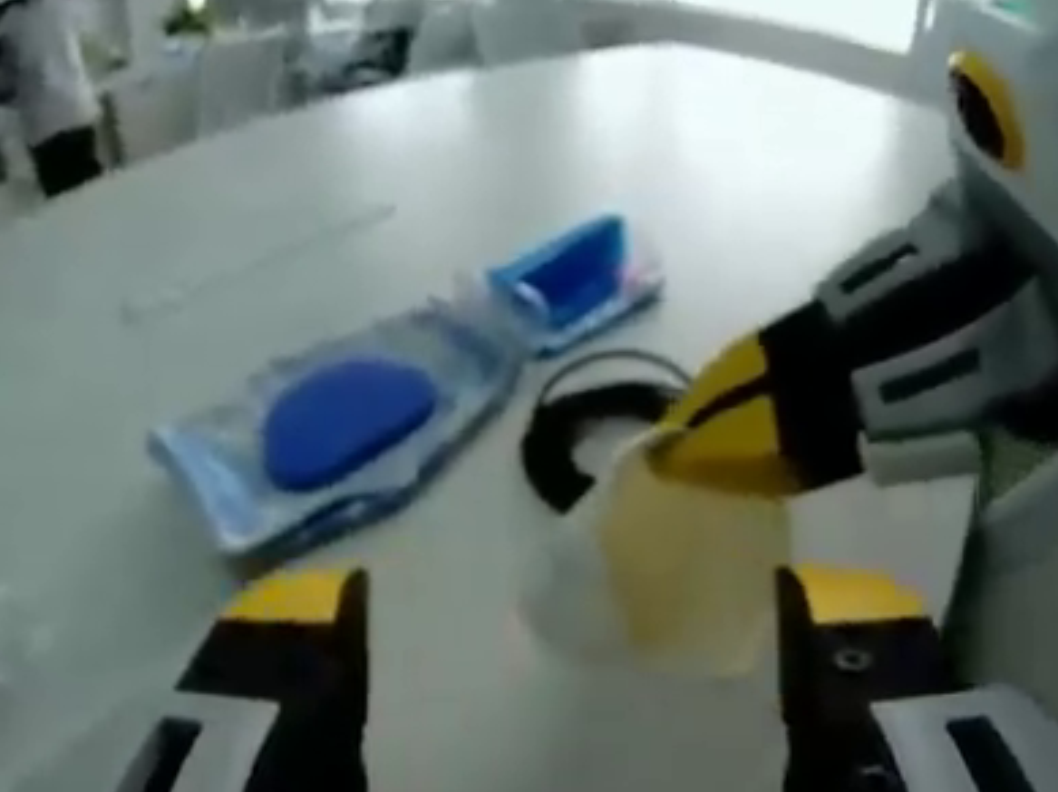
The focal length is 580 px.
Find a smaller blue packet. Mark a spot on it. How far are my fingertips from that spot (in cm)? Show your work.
Where the fingertips would meet: pixel (555, 556), depth ≈ 12.4 cm
Smaller blue packet: pixel (586, 278), depth ≈ 42.2 cm
Forward = object depth - fingertip depth = 42.2 - 12.4 = 29.8 cm
Right of the fingertips ≈ 1.6 cm
Down from the fingertips ≈ -9.0 cm
Total distance = sqrt(forward^2 + right^2 + down^2) = sqrt(29.8^2 + 1.6^2 + (-9.0)^2) = 31.2 cm
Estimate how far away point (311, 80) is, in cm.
241.8
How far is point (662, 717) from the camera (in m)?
0.186
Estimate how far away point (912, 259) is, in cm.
14.2
